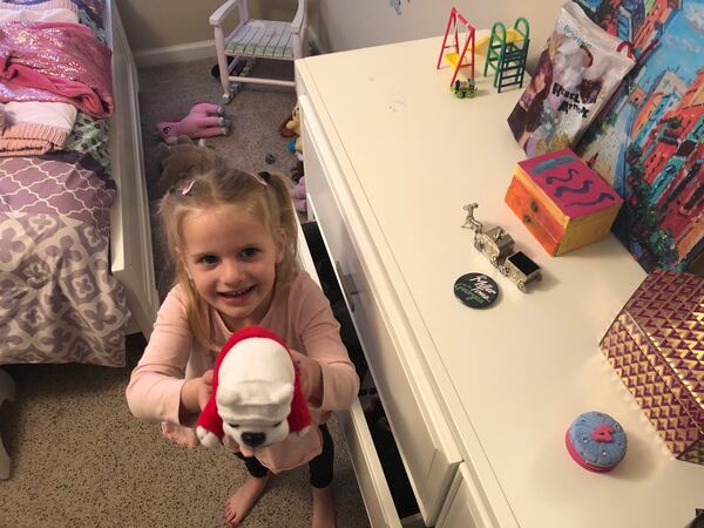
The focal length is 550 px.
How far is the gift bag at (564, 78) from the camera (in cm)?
80.5
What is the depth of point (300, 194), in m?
1.80
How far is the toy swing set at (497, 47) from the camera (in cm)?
99.3
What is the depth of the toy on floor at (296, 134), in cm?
205.1
